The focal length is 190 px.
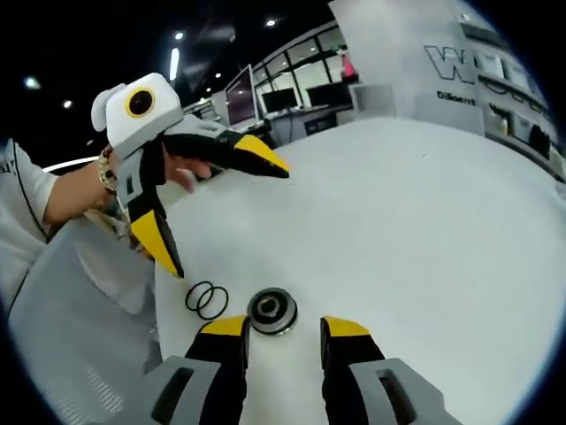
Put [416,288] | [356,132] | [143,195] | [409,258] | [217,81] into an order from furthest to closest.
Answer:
[217,81]
[356,132]
[409,258]
[416,288]
[143,195]

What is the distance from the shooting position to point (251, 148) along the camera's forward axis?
0.133 m

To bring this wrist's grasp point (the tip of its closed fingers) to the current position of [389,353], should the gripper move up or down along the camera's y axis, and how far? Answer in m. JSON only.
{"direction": "down", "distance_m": 0.034}

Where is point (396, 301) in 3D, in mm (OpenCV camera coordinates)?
(96, 65, 131)

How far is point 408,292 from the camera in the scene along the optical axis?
5.23 inches

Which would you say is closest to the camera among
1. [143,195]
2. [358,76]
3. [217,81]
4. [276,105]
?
[143,195]

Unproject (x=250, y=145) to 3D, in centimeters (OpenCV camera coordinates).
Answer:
(-2.7, -6.2, 13.5)

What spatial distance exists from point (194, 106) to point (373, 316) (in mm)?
5879

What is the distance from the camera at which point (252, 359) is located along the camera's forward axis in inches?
4.92

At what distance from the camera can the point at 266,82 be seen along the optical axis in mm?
3607

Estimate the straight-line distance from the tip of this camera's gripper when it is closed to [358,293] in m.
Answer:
0.067

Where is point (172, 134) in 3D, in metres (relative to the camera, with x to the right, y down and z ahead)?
(-0.102, -0.083, 0.133)

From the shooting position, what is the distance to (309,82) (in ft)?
9.694

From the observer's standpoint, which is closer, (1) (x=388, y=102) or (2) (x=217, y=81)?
(1) (x=388, y=102)

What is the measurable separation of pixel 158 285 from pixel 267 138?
29.19 inches

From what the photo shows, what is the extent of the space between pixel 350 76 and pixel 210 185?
2.315 meters

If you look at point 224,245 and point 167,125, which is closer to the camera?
point 167,125

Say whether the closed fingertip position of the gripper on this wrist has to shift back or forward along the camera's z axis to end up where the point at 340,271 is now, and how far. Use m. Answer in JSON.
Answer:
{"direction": "forward", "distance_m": 0.051}

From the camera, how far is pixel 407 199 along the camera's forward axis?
0.231 m

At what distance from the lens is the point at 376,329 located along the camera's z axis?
11.9cm

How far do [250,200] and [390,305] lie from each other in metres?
0.299

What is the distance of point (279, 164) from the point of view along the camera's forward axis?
13.4 cm

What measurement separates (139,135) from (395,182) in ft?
1.168

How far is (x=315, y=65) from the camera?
2576 millimetres

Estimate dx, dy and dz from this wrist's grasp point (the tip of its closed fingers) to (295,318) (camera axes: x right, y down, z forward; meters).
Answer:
(0.005, 0.015, 0.016)

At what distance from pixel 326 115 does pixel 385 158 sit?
1.934 meters
